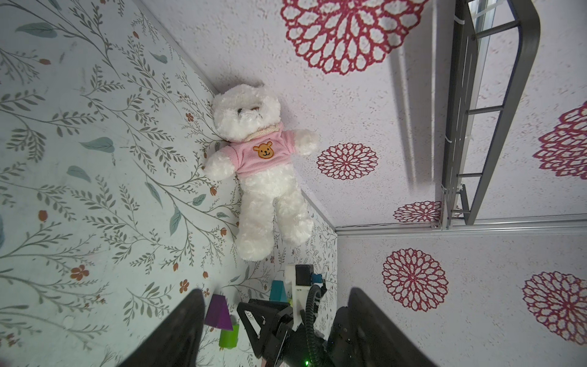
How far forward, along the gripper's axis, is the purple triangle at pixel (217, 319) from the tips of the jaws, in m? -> 0.129 m
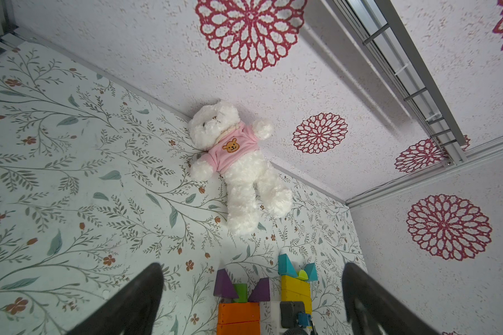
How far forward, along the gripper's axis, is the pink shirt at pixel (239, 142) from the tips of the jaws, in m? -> 0.358 m
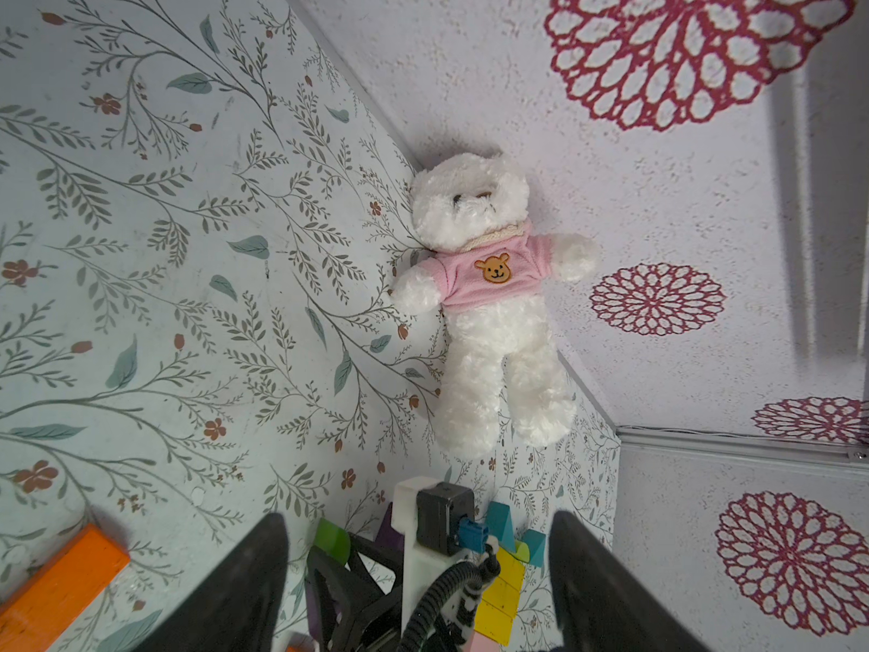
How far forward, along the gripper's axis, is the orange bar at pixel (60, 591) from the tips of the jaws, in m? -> 0.048 m
